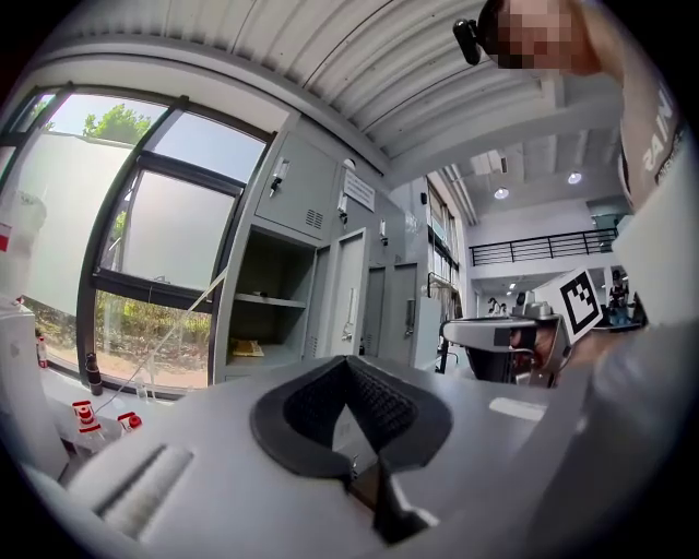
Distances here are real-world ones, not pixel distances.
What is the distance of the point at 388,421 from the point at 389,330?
0.615 meters

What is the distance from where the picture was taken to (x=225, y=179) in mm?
915

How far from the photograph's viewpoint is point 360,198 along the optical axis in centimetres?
77.9

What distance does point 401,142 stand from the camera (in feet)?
4.956

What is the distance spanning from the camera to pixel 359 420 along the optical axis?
0.085m

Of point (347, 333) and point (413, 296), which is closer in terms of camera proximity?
point (347, 333)

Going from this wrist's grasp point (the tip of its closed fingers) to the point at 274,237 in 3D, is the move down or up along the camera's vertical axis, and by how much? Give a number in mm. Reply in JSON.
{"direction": "up", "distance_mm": 189}

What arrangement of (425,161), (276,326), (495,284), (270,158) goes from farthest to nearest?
(495,284), (425,161), (276,326), (270,158)

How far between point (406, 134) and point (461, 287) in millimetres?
5432

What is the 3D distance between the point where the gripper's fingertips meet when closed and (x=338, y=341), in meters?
0.337

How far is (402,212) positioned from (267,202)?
89.7 cm

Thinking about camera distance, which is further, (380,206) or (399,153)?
(399,153)

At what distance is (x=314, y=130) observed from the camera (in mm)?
1167

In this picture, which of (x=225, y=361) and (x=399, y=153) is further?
(x=399, y=153)

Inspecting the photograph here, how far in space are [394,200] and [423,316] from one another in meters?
1.567

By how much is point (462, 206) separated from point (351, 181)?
22.443 feet

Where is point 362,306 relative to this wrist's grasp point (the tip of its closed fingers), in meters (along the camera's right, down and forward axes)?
(0.025, 0.015, 0.285)

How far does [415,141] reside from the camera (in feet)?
4.730

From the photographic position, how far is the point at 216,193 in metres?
0.936

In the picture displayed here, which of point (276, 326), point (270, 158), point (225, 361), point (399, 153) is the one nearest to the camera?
point (225, 361)

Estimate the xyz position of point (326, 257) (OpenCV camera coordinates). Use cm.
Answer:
(-7.8, -7.4, 56.9)

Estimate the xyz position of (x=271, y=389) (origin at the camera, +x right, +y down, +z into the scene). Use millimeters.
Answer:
(-35, 51, 63)

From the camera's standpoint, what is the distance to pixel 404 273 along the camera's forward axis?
2.115 feet

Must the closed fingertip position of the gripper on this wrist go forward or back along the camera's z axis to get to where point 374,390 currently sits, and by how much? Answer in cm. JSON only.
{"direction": "back", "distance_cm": 3.2}

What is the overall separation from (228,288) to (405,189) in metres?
2.579

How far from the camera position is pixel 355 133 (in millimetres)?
1365

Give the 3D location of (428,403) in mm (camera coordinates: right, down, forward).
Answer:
(33, 51, 54)
